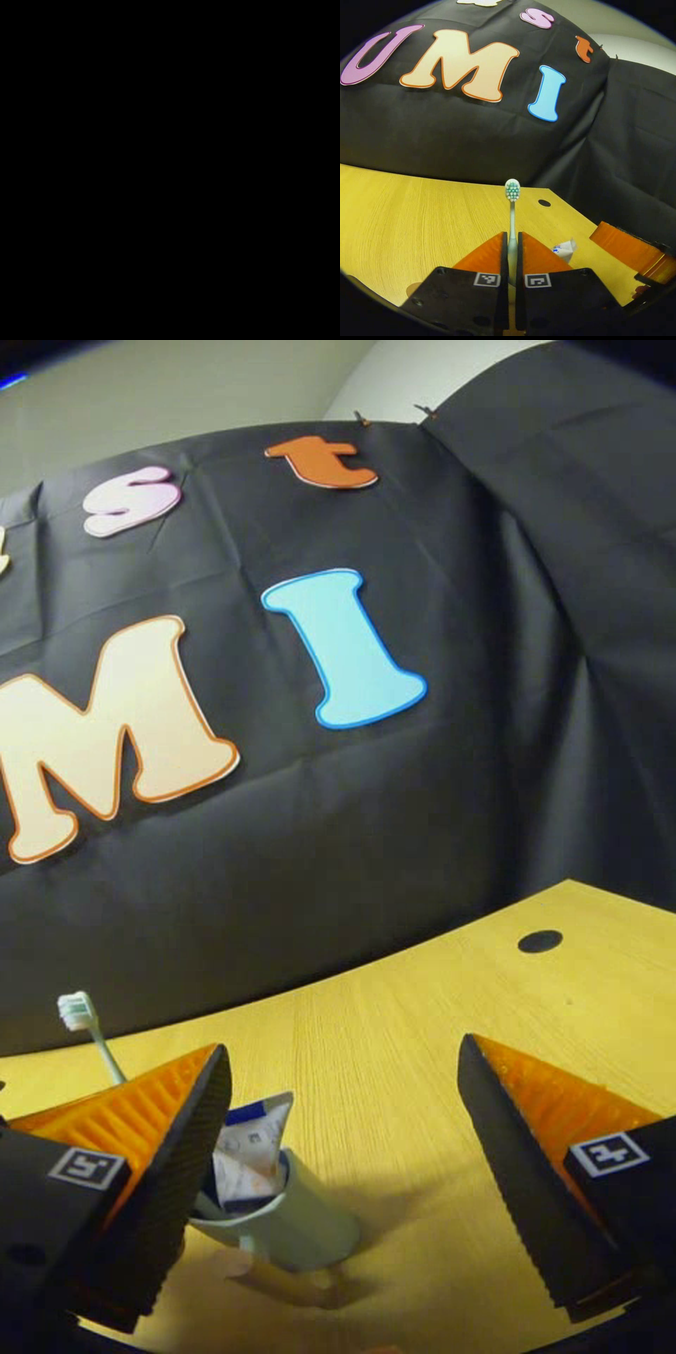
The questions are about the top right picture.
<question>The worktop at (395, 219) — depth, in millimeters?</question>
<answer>239</answer>
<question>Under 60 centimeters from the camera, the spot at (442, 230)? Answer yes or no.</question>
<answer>Yes.</answer>
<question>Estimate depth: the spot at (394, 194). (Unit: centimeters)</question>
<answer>31.8</answer>
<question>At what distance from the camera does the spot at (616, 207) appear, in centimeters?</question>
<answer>59.1</answer>
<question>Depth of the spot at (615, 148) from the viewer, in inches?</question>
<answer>23.7</answer>
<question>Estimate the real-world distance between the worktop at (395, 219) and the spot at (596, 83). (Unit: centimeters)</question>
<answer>110.6</answer>
